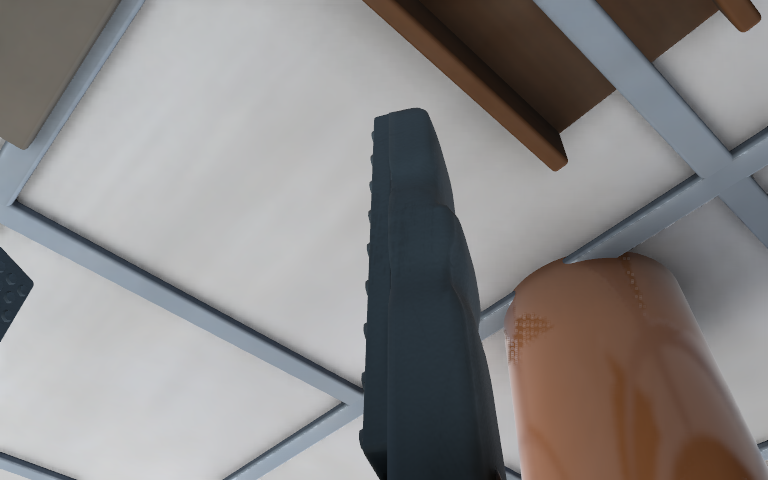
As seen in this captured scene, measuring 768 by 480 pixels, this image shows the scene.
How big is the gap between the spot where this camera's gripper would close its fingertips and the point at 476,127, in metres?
0.153

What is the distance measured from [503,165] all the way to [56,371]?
0.314 metres

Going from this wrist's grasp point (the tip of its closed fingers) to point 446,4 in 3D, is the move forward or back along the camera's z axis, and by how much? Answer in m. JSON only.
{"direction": "forward", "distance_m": 0.104}

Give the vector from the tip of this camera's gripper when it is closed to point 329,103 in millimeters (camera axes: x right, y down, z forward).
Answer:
(-24, -42, 138)

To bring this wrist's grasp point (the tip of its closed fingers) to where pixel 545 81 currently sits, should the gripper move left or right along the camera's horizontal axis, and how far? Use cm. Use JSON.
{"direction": "right", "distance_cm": 6.6}

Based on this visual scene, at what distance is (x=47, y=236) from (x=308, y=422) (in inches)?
8.34

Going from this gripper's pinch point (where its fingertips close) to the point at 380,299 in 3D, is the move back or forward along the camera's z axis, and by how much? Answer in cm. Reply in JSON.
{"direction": "back", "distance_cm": 4.6}

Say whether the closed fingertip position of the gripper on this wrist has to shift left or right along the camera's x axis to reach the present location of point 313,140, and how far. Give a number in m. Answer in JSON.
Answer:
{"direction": "left", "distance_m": 0.032}

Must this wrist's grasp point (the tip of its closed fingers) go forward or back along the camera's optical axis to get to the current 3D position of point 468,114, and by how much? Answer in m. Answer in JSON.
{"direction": "forward", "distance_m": 0.140}

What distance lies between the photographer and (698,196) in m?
0.295

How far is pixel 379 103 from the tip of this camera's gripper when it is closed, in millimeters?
143

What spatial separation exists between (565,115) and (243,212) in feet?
0.523

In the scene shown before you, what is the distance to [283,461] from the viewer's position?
1.527ft

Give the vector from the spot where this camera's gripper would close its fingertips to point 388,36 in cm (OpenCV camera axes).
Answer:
(0.1, -6.4, 11.7)

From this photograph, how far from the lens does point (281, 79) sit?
26.6cm

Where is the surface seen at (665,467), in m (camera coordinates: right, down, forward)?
(0.105, 0.084, 0.235)

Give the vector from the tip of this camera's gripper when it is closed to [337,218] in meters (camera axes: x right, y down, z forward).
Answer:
(-0.024, 0.006, 0.181)

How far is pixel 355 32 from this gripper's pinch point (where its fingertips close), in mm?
134

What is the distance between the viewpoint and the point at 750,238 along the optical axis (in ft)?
1.046

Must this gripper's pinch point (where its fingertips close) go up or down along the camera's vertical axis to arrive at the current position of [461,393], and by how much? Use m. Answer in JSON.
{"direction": "down", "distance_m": 0.035}
